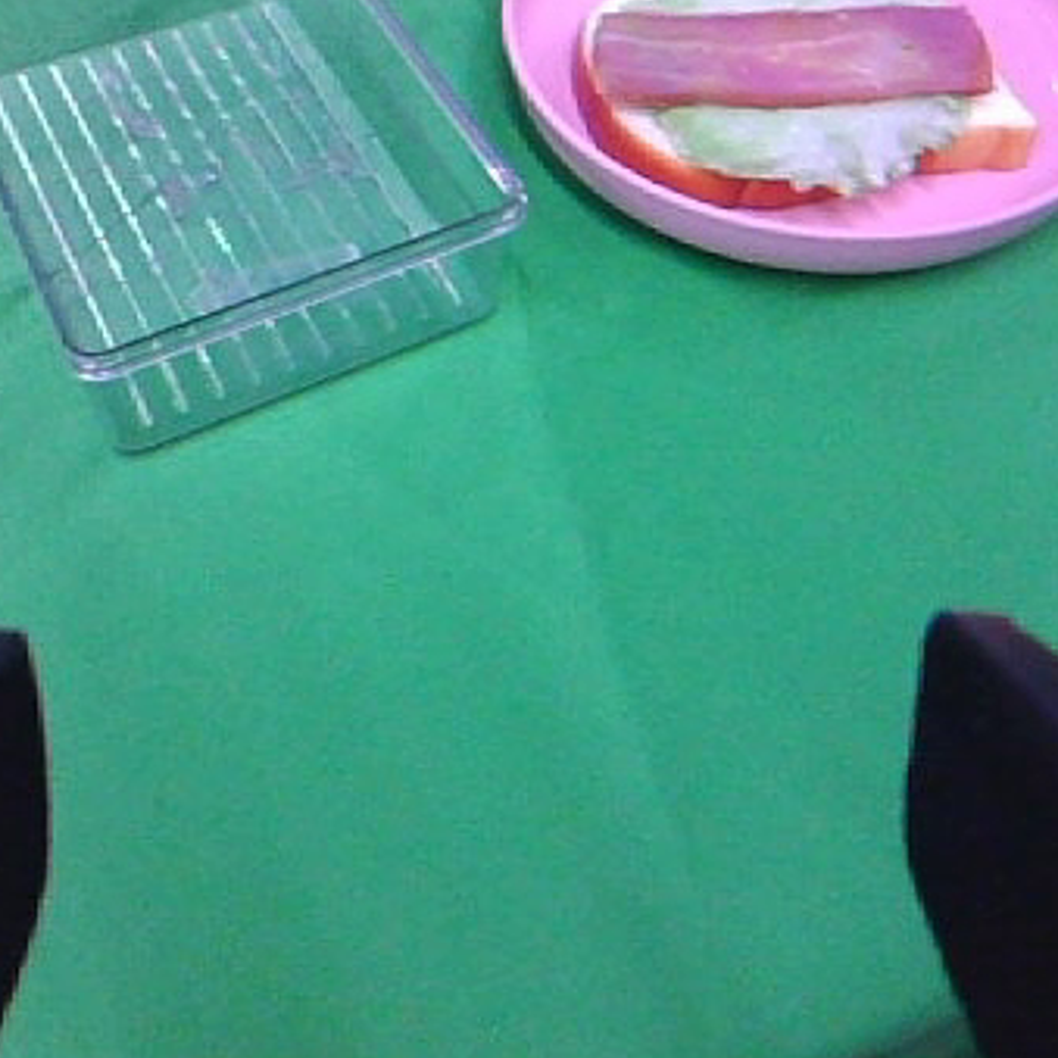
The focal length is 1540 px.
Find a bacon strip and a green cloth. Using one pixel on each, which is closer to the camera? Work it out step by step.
Bacon strip: pixel (784, 57), depth ≈ 49.8 cm
Green cloth: pixel (482, 675), depth ≈ 39.3 cm
Compare the depths: 39.3 < 49.8
Answer: green cloth
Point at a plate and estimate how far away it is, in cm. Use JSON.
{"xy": [1056, 17], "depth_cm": 53.9}
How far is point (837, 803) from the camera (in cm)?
37.2
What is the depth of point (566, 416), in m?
0.446
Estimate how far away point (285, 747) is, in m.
0.379
